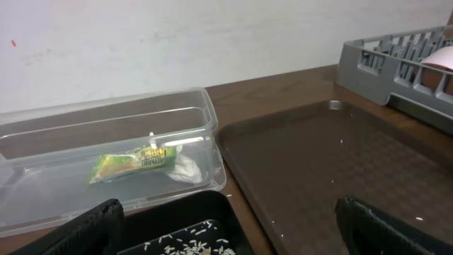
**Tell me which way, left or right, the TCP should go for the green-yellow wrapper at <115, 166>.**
left

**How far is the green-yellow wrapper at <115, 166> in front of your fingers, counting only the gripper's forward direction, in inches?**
8

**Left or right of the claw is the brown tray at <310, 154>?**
right

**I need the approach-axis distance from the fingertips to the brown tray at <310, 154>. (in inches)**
9

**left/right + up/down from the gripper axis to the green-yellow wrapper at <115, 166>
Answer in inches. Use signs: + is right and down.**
(-6, 5)

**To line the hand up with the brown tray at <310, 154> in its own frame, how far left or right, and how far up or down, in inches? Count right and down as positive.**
(5, 5)

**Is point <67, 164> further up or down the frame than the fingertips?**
up

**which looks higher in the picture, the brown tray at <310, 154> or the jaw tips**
the brown tray at <310, 154>

